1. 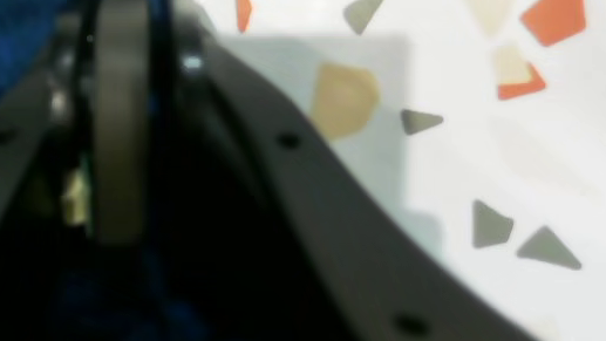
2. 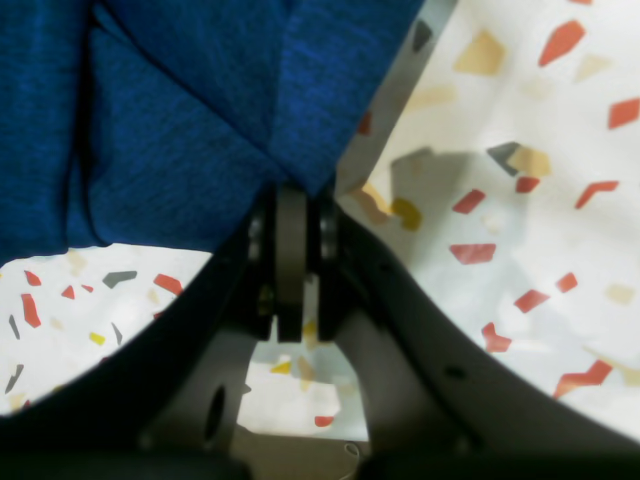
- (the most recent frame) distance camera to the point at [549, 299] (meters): 0.128
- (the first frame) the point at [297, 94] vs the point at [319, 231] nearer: point at [319, 231]
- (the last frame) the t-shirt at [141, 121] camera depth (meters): 0.116
